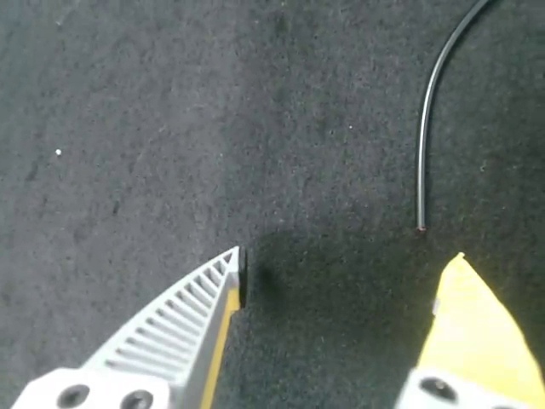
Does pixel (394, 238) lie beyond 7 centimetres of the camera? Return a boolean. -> true
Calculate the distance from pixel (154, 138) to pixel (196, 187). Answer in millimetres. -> I'd say 25 millimetres.
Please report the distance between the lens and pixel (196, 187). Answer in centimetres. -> Somewhere near 14.6 centimetres.
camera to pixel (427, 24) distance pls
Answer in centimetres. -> I'd say 13.4 centimetres.
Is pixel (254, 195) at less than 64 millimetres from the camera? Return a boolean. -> false
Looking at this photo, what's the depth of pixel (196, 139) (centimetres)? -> It's roughly 14.6 centimetres from the lens.
